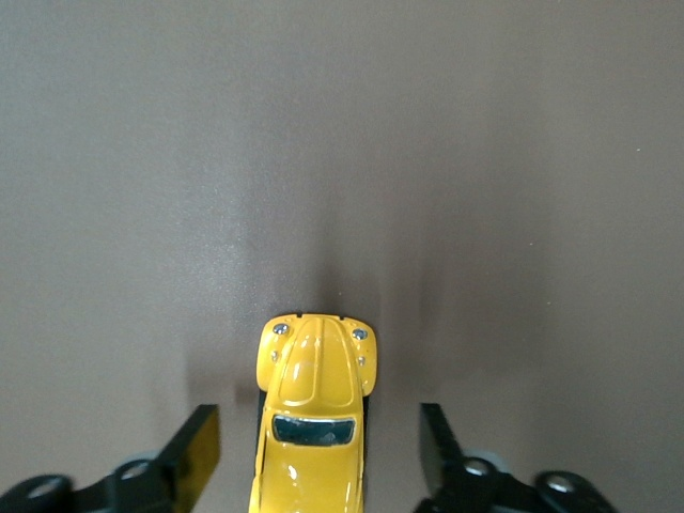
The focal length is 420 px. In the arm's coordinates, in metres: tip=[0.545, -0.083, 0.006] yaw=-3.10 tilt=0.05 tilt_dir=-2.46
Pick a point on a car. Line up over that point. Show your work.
Car: at (317, 439)
Spot straight below the gripper: (319, 417)
Error right in the image ≈ 0.000 m
Error up in the image ≈ 0.000 m
Image right, in the arm's axes = (cos(yaw), sin(yaw)) = (cos(-3.10), sin(-3.10)) = (-0.999, -0.042)
Image up, in the arm's axes = (-sin(yaw), cos(yaw)) = (0.042, -0.999)
Move = error right × image right + error up × image up = 0.000 × (-0.999, -0.042) + 0.000 × (0.042, -0.999) = (0.000, 0.000) m
Target = tip + move = (0.545, -0.083) + (0.000, 0.000) = (0.545, -0.083) m
Length of the move = √(0.000² + 0.000²) = 0.000 m
Lined up before moving (within 0.02 m)? 0.000 < 0.02, so yes
